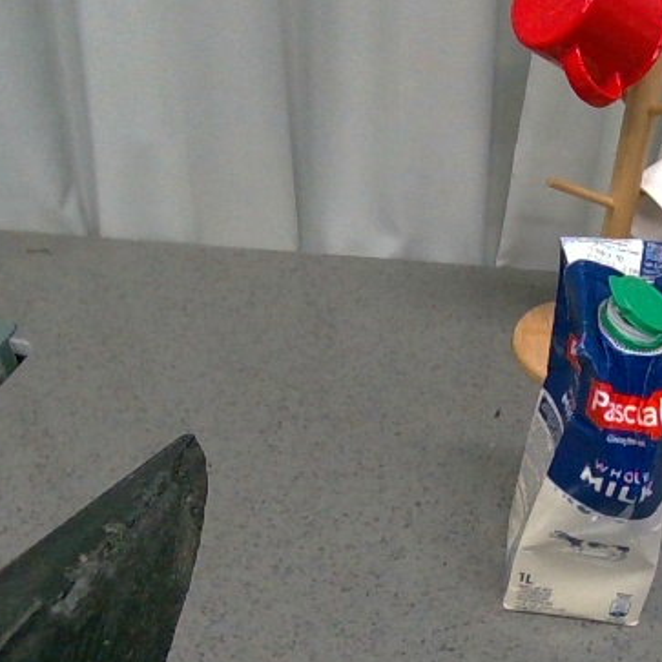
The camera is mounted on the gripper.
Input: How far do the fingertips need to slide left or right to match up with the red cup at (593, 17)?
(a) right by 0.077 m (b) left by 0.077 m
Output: a
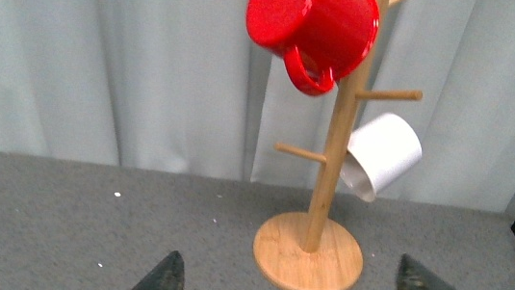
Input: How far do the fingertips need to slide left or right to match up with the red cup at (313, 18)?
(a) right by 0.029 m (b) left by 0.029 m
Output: a
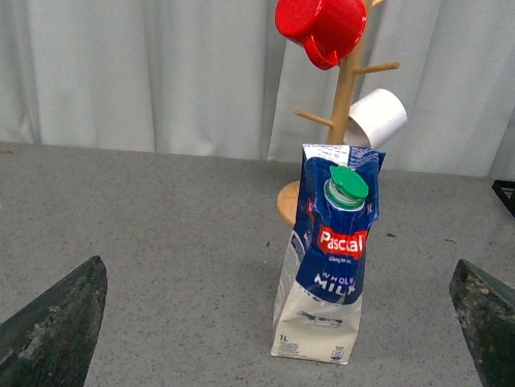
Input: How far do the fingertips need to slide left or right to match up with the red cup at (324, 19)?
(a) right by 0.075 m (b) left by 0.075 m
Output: a
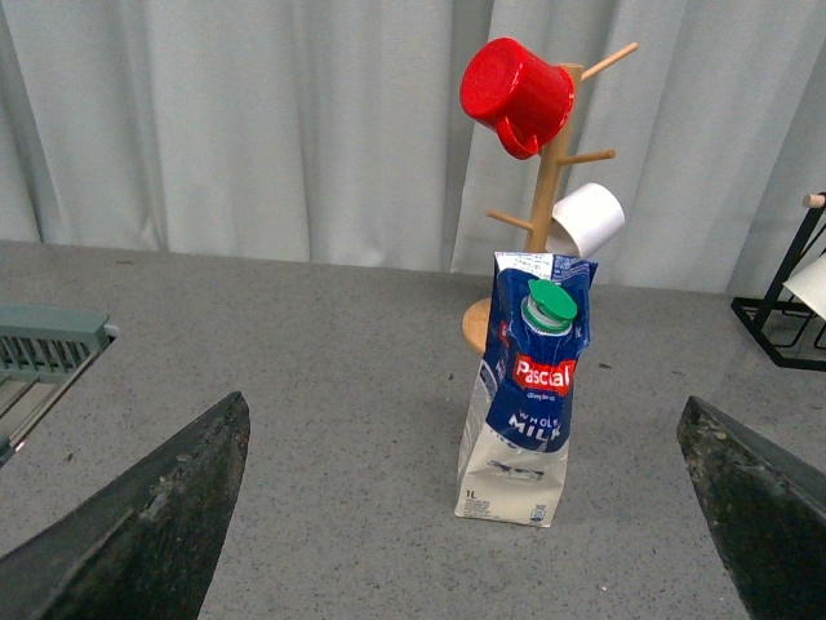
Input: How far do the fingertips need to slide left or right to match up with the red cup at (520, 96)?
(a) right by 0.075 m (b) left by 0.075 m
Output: a
